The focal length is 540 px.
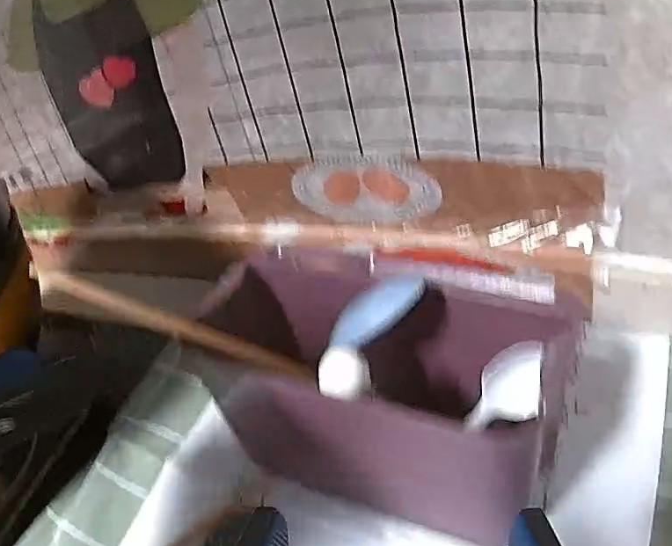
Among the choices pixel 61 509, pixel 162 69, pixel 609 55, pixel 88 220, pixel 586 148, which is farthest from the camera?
pixel 88 220

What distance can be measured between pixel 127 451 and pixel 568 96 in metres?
0.36

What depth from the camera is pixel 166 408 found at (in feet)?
1.23

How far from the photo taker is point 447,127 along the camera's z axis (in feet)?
1.07

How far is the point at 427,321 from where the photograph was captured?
0.891 feet

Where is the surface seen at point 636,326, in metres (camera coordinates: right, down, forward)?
(0.204, 0.030, 0.328)

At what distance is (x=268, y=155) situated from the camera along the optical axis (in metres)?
0.41

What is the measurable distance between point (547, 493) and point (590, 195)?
0.593 ft

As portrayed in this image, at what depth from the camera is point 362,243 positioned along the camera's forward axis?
1.341ft

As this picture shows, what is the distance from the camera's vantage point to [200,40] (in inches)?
14.37

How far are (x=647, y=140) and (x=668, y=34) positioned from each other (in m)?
0.07

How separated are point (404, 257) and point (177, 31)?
0.24 m

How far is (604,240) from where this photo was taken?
31.6 centimetres

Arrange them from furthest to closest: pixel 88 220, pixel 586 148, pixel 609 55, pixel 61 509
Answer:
pixel 88 220 > pixel 61 509 > pixel 586 148 > pixel 609 55

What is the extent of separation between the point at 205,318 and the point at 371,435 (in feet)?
0.38

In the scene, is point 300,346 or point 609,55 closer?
point 609,55

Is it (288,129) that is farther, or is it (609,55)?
(288,129)

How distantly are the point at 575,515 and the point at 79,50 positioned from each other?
0.52 m

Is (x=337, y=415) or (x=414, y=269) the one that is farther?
(x=414, y=269)

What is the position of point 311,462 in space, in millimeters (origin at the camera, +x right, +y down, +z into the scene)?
(-14, 99, 273)

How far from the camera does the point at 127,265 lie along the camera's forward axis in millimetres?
572

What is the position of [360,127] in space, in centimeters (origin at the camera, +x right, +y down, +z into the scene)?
(1.4, -9.9, 35.7)

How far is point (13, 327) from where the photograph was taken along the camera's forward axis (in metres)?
0.31
